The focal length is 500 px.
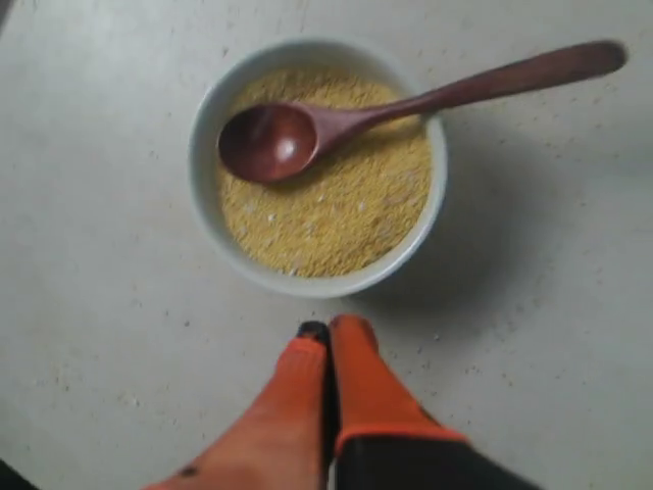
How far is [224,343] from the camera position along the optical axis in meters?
0.310

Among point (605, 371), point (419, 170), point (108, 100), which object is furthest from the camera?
point (108, 100)

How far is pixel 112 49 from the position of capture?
325 millimetres

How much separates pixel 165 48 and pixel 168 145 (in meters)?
0.060

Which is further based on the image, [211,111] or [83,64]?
[83,64]

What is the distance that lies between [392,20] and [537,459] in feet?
0.802

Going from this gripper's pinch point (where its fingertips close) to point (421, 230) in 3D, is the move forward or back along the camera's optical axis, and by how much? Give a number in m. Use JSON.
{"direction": "forward", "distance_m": 0.103}

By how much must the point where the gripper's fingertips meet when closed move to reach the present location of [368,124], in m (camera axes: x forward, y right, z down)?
(0.109, 0.018, -0.079)

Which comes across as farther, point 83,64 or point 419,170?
point 83,64

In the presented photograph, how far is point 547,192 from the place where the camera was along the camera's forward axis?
0.841 feet

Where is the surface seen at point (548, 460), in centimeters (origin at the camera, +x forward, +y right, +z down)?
(26.1, 11.5, 12.2)

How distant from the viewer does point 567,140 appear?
0.831 ft

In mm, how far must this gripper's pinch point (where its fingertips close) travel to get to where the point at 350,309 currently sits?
168

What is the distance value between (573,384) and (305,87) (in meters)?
0.200

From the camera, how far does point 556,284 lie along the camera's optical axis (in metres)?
0.256

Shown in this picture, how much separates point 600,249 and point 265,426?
0.748 feet

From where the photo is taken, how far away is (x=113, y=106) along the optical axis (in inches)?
12.86

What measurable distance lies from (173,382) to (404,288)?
16.0 centimetres

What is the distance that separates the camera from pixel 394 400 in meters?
0.081

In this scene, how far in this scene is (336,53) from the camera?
0.234 metres

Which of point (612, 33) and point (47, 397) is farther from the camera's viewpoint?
point (47, 397)

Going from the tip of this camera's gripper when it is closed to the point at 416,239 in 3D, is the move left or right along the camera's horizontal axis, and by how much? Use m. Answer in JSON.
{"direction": "right", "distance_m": 0.039}

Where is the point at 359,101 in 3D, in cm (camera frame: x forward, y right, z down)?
(24.0, 1.7, -5.8)

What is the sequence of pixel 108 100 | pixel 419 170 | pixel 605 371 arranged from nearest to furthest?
1. pixel 419 170
2. pixel 605 371
3. pixel 108 100

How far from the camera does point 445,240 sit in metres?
0.271

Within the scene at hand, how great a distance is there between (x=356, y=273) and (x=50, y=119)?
0.243 m

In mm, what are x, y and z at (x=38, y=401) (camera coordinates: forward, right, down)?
(353, -199, 124)
